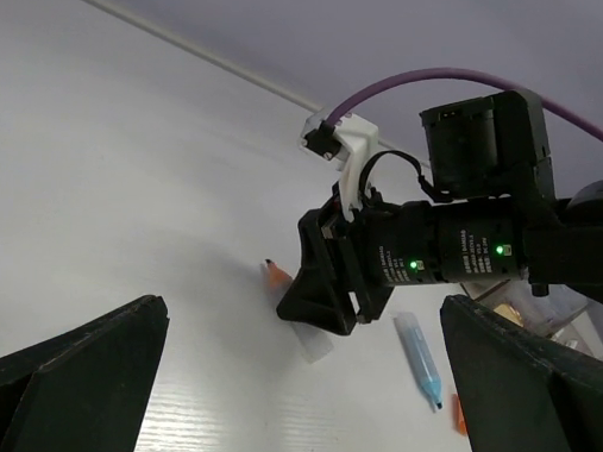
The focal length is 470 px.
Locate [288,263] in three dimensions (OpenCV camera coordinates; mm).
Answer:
(-12, 37, 453)

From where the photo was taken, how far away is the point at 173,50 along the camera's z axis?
566 millimetres

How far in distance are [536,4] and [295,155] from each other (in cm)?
37.3

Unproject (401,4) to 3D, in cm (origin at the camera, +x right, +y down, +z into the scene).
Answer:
(12.6, -27.9, 59.5)

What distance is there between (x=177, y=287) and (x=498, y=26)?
0.543m

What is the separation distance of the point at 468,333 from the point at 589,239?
16.7 cm

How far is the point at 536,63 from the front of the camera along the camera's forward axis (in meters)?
0.667

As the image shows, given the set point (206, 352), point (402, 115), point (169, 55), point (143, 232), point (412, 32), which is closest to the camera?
point (206, 352)

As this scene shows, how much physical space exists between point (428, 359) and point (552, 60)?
48.7 cm

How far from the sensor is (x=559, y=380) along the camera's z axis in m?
0.076

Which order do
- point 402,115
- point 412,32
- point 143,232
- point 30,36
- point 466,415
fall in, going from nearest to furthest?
1. point 466,415
2. point 143,232
3. point 30,36
4. point 412,32
5. point 402,115

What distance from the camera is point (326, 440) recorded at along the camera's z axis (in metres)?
0.358

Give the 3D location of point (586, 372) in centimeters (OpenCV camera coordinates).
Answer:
(5.0, 2.6, 7.8)

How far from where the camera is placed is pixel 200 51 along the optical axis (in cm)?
60.5

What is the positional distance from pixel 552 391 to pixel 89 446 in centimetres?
9.6

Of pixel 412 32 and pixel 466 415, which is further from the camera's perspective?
pixel 412 32

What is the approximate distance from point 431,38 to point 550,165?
408 mm

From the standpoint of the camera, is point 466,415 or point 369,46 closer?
point 466,415

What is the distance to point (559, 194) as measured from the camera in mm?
888

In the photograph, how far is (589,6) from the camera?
606mm

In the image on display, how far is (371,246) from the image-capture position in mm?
326

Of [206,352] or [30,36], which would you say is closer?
[206,352]

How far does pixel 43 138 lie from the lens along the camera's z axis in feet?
1.280
